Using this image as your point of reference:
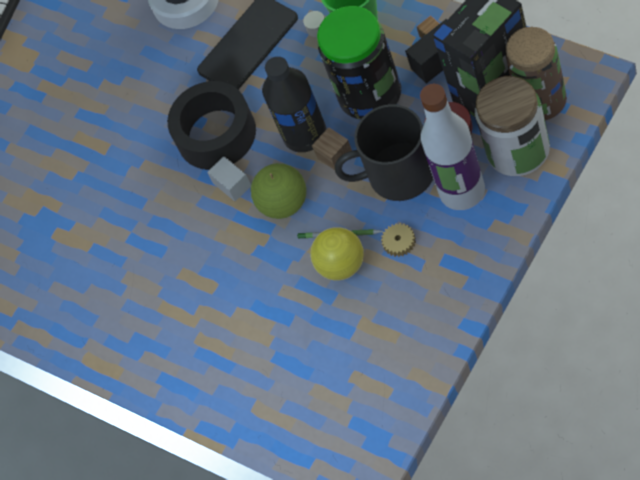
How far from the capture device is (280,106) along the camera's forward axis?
2555 millimetres

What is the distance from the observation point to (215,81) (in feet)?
8.787

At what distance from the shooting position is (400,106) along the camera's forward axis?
8.333 ft

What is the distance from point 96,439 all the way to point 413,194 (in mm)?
580

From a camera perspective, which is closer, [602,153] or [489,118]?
[489,118]

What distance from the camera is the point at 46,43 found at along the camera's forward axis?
2.832 m

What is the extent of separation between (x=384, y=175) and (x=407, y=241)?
3.52 inches

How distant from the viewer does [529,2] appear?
12.093 feet

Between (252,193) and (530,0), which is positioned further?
(530,0)

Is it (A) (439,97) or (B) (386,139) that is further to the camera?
(B) (386,139)

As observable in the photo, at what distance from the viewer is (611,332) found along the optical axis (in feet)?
10.943

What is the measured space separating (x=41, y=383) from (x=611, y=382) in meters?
1.381

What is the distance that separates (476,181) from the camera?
2521 mm

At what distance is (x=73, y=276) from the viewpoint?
263.7 cm

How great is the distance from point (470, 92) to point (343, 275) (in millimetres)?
290

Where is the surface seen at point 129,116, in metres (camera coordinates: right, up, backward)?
(-0.262, 0.170, -2.741)

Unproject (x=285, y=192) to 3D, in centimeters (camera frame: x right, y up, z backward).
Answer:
(-4.4, 6.1, -255.8)
